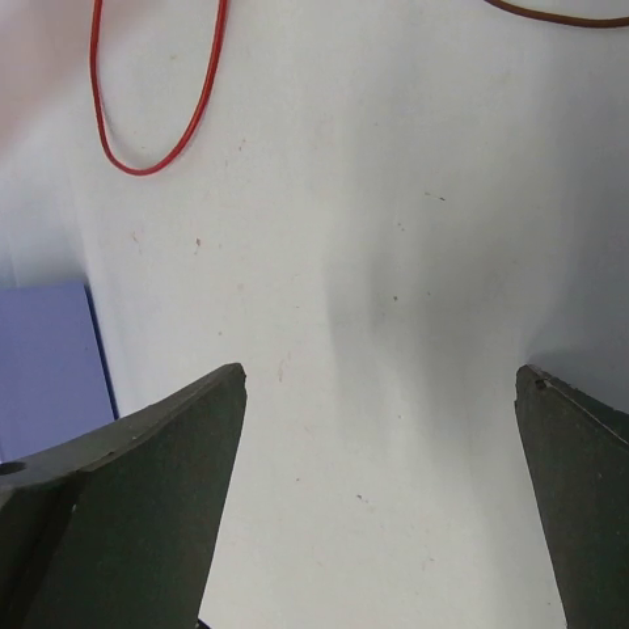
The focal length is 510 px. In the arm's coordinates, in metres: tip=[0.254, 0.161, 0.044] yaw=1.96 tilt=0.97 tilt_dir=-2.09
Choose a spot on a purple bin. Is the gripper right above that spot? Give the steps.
Purple bin: at (32, 380)
Going straight down, the gripper lands at: (442, 354)
Gap right in the image ≈ -0.282 m
Gap up in the image ≈ -0.054 m
Image right, in the arm's axes = (cos(yaw), sin(yaw)) = (cos(1.96), sin(1.96)) = (-0.379, 0.925)
Image up, in the arm's axes = (-sin(yaw), cos(yaw)) = (-0.925, -0.379)
Move = gap right × image right + gap up × image up = -0.282 × (-0.379, 0.925) + (-0.054) × (-0.925, -0.379) = (0.157, -0.240) m
Goal = tip + move = (0.254, 0.161) + (0.157, -0.240) = (0.411, -0.079) m
Length of the move = √(0.157² + (-0.240)²) = 0.287 m
Lined up (within 0.02 m)? 0.287 ≥ 0.02, so no
